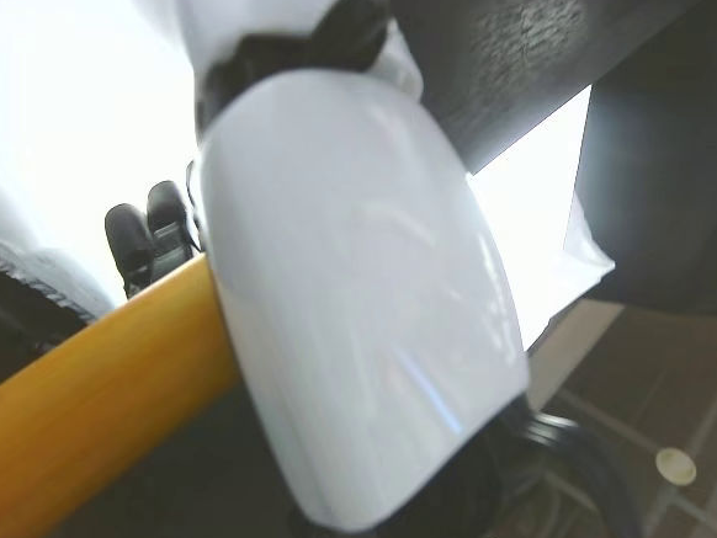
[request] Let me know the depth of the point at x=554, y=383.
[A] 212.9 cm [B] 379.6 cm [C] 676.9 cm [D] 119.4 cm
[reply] A
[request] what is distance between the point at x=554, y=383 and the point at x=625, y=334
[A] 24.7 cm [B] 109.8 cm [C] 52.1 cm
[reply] C
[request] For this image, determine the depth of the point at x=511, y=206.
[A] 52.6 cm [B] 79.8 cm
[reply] A
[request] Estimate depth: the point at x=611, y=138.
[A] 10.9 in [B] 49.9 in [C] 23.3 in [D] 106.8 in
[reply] C
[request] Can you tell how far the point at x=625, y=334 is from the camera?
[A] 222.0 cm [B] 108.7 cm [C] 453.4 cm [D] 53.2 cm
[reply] A
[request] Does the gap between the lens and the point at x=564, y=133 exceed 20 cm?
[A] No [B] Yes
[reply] B
